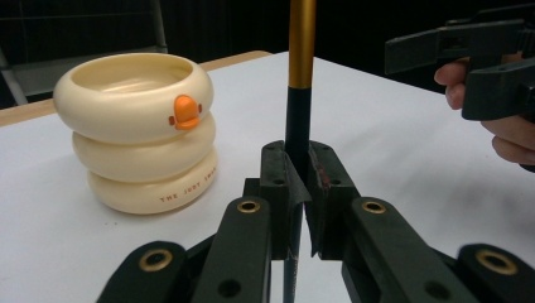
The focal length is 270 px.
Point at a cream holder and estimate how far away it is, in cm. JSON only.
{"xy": [133, 97], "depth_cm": 15.8}
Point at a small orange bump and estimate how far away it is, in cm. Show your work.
Location: (186, 109)
Opposite edges: (186, 96), (186, 129)
Size in pixels = 129 - 96 = 33 px
Actual size ~ 2.0 cm
Distance from the camera = focal length * actual size / size in pixels = 270 * 2.0 / 33 = 16.4 cm
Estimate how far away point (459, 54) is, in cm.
18.9
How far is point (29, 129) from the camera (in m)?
0.296
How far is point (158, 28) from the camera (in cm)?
156.2
